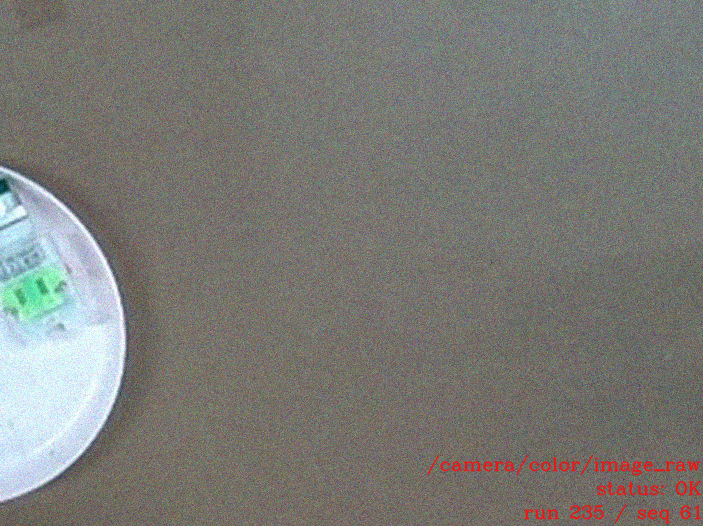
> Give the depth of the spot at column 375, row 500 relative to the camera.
It's roughly 575 millimeters from the lens.
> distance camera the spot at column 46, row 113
Approximately 523 millimeters.
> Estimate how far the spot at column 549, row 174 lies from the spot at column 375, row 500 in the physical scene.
The distance is about 196 millimeters.
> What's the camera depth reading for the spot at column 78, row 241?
About 522 millimeters.
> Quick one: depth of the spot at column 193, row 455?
The camera is 556 millimeters from the spot at column 193, row 455.
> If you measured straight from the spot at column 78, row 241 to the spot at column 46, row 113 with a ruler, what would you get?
~67 millimeters
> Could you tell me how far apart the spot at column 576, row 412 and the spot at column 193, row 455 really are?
Best guess: 210 millimeters.
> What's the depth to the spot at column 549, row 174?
It's about 567 millimeters away.
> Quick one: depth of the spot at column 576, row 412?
Roughly 586 millimeters from the viewpoint.
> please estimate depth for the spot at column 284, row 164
Maybe 544 millimeters.
